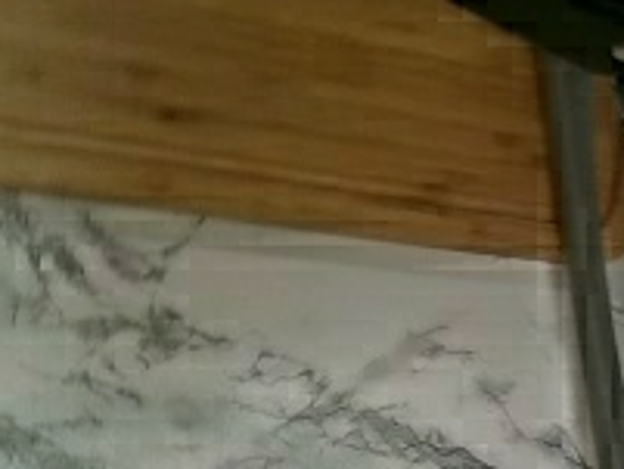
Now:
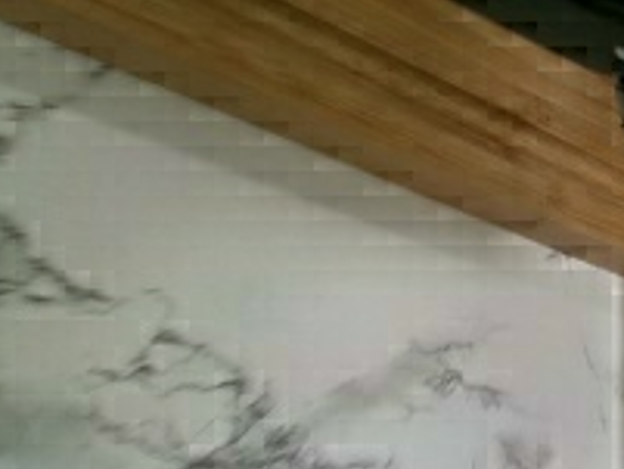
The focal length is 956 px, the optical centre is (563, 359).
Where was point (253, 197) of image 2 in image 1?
[297, 268]
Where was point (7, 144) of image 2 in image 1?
[163, 272]
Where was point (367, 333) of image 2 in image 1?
[378, 331]
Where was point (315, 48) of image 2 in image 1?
[311, 179]
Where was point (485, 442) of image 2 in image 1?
[466, 383]
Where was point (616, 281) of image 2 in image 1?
[542, 266]
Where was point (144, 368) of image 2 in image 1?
[256, 372]
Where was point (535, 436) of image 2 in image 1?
[500, 375]
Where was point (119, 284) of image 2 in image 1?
[234, 331]
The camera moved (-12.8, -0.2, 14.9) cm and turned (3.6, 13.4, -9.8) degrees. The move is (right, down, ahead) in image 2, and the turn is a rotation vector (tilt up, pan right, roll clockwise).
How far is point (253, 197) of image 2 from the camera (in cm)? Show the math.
Same point in image 1: (297, 268)
Lens distortion: small
With the camera's turn undone = (297, 268) rotated by (-3.6, -13.4, 9.8) degrees = (55, 254)
Parallax in x = 55 - 253 = -198 px
Pixels from centre = 55 - 563 = -508 px
Depth = (focal length × move right - pixels from centre × move ahead) / parallax = (956 × (-12.8) - (-508) × 14.9) / (-198) = (-12236.8 - (-7569.2)) / (-198) = -4667.6 / (-198) = 23.6 cm
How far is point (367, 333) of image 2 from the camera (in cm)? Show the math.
Same point in image 1: (378, 331)
Lens distortion: small
With the camera's turn undone = (378, 331) rotated by (-3.6, -13.4, 9.8) degrees = (135, 338)
Parallax in x = 135 - 367 = -232 px
Pixels from centre = 135 - 563 = -428 px
Depth = (focal length × move right - pixels from centre × move ahead) / parallax = (956 × (-12.8) - (-428) × 14.9) / (-232) = (-12236.8 - (-6377.2)) / (-232) = -5859.6 / (-232) = 25.3 cm
